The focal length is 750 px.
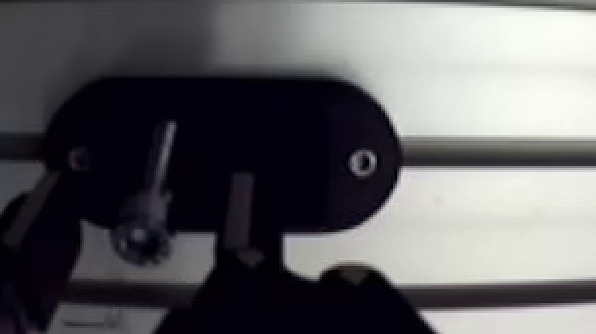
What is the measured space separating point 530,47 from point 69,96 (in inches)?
5.43

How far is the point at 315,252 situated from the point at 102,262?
0.225 ft

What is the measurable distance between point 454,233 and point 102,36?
124 mm

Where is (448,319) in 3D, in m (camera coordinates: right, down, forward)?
(0.050, 0.051, 0.244)

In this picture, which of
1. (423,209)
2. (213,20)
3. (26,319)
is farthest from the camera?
(423,209)

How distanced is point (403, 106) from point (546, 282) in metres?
0.080

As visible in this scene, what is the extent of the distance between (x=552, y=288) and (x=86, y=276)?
15.7 cm

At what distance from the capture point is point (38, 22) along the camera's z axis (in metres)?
0.210

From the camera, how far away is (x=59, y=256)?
0.161 metres

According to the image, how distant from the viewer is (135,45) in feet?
0.698

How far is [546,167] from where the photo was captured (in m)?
0.228

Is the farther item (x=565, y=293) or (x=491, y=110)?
(x=565, y=293)

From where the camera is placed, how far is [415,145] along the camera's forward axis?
0.756ft

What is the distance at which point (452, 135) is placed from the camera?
0.730 ft

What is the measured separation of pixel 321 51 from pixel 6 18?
0.310 feet

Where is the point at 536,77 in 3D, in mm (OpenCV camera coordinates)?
(72, -27, 217)

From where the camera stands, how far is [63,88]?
0.709ft

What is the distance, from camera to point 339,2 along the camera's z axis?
210 millimetres

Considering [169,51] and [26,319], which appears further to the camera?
[169,51]

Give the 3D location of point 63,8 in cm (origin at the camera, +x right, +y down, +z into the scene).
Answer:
(-6.9, -4.6, 20.9)

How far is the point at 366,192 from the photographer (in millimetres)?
215

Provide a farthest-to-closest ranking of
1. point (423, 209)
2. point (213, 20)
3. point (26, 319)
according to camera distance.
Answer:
point (423, 209)
point (213, 20)
point (26, 319)

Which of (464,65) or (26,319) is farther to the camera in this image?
(464,65)
